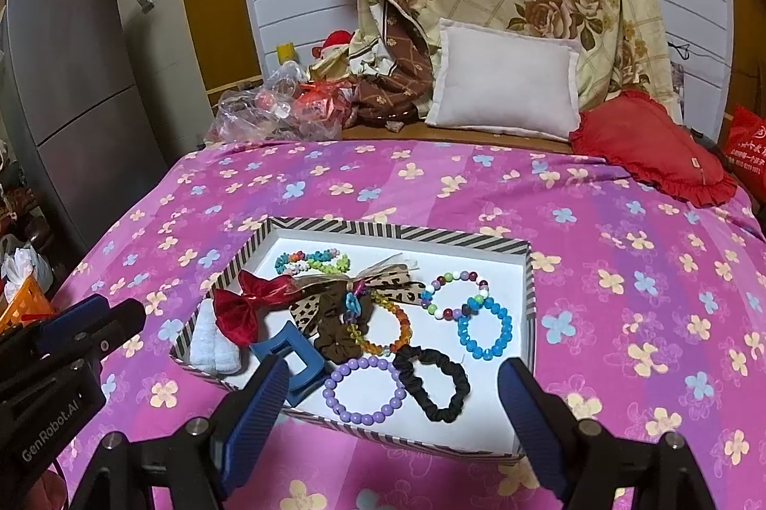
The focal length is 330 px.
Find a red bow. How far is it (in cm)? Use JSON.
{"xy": [241, 305], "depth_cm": 30.5}
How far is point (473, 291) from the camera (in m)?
0.332
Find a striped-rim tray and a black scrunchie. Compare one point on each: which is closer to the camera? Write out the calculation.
Striped-rim tray: pixel (405, 231), depth: about 36.8 cm
Black scrunchie: pixel (458, 383), depth: about 23.8 cm
Comparison: 23.8 < 36.8
Answer: black scrunchie
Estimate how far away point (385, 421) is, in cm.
24.5
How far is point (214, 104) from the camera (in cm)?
116.5
